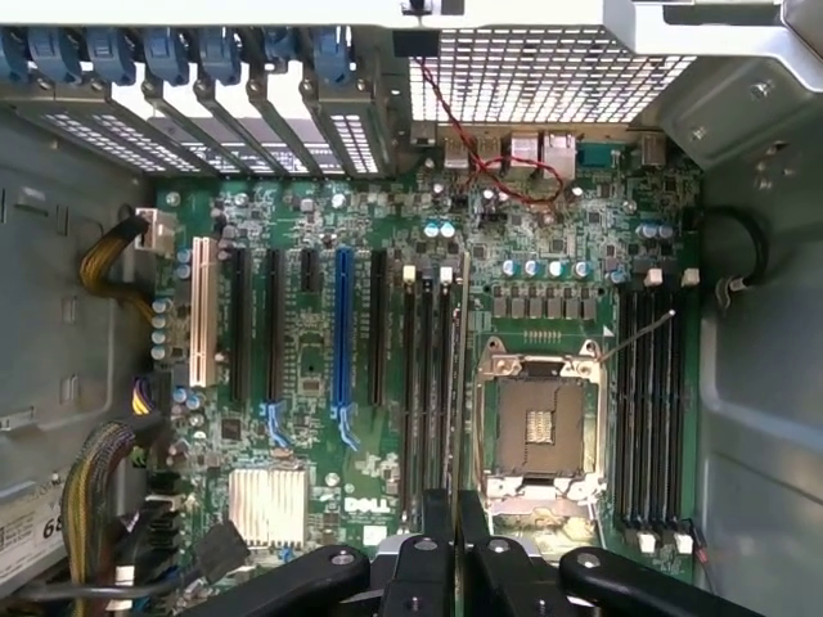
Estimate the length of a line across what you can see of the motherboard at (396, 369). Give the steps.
Real span ~ 31.0 cm
Endpoints: (170, 378), (695, 358)
Span in pixels = sqrt((695 - 170)**2 + (378 - 358)**2) = 525 px
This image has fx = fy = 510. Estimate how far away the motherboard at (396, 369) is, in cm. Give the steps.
Depth = focal length * real span / span in pixels = 510 * 31.0 / 525 = 30.1 cm
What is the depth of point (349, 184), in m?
0.302
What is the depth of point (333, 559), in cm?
10.0
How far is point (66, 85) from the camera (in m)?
0.193
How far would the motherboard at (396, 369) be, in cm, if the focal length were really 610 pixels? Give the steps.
Depth = focal length * real span / span in pixels = 610 * 31.0 / 525 = 36.0 cm
